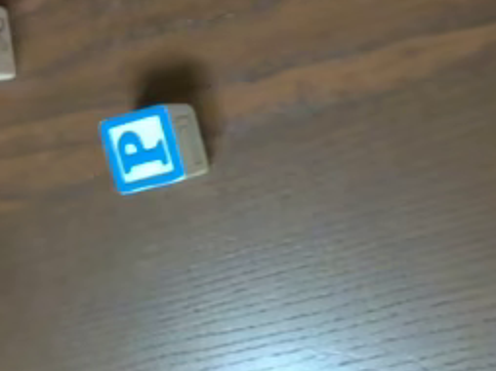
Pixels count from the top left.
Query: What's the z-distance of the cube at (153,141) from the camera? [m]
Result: About 0.246 metres.
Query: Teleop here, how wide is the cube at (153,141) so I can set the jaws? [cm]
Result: About 3.8 centimetres.
